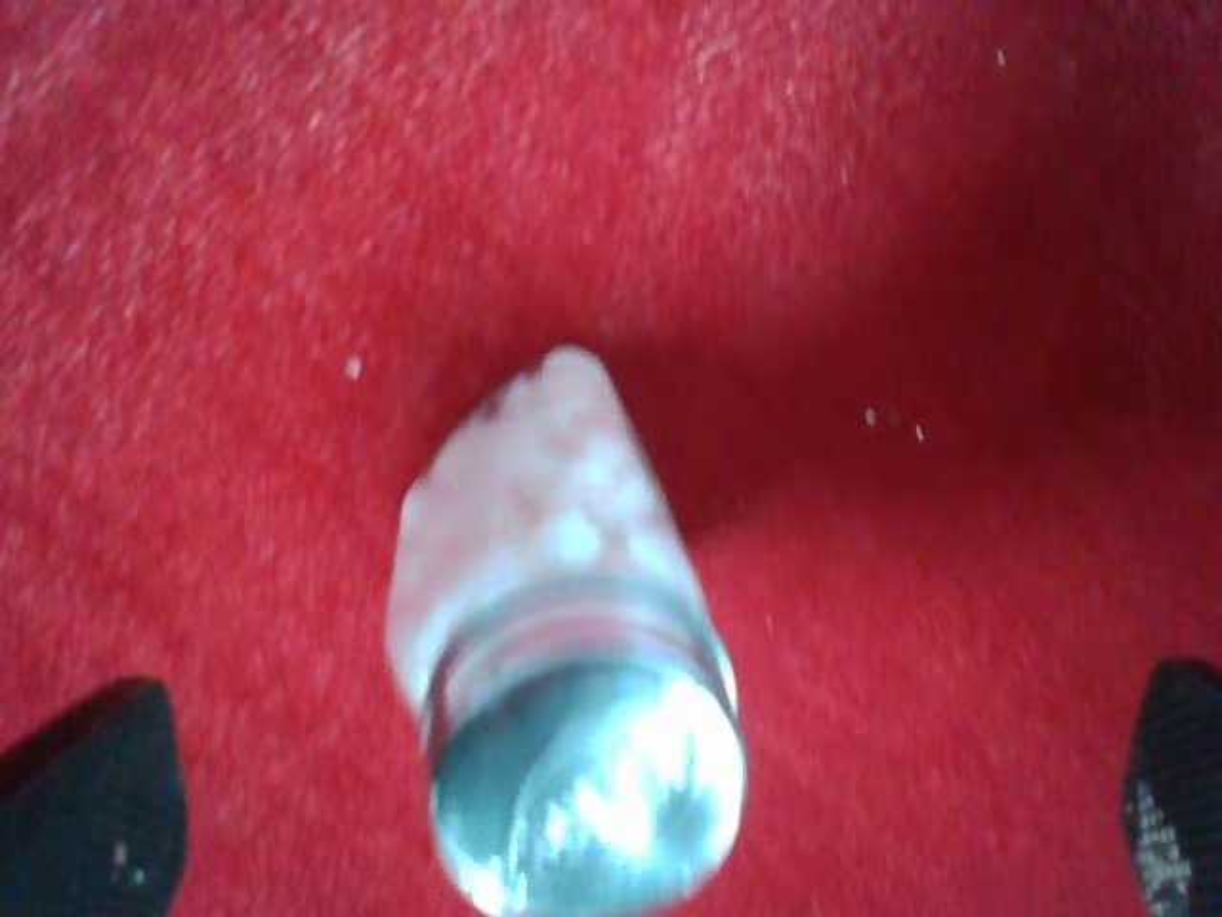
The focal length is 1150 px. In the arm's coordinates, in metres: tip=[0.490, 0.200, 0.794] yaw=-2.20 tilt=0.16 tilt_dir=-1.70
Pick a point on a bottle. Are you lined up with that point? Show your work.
Bottle: pixel (564, 631)
Going straight down, the gripper lands at: (653, 747)
Error right in the image ≈ -0.009 m
Error up in the image ≈ 0.014 m
Image right, in the arm's axes = (cos(yaw), sin(yaw)) = (cos(-2.20), sin(-2.20)) = (-0.589, -0.808)
Image up, in the arm's axes = (-sin(yaw), cos(yaw)) = (0.808, -0.589)
Move = error right · image right + error up · image up = -0.009 · (-0.589, -0.808) + 0.014 · (0.808, -0.589) = (0.017, -0.001) m
Goal = tip + move = (0.490, 0.200) + (0.017, -0.001) = (0.507, 0.199) m
Length of the move = √(0.017² + (-0.001)²) = 0.017 m
Lined up (within 0.02 m)? 0.017 < 0.02, so yes
